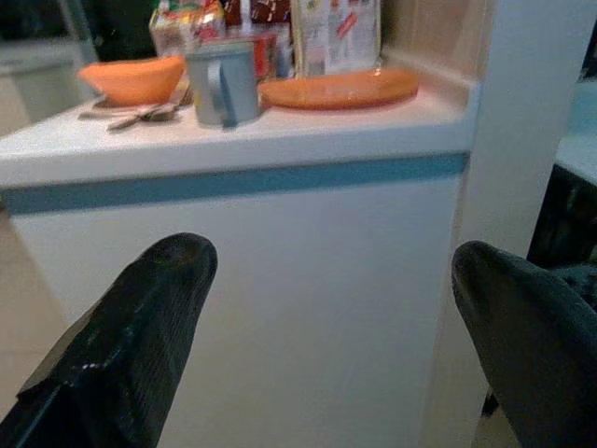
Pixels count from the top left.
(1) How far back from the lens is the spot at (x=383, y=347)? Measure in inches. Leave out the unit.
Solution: 22.5
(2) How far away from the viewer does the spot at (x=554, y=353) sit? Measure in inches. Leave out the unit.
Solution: 2.5
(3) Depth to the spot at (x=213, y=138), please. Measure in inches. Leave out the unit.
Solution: 15.7
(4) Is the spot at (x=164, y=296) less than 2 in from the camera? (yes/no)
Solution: No
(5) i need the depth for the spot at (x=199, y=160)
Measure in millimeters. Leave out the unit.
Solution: 401
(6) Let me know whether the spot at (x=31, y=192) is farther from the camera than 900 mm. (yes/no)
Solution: No
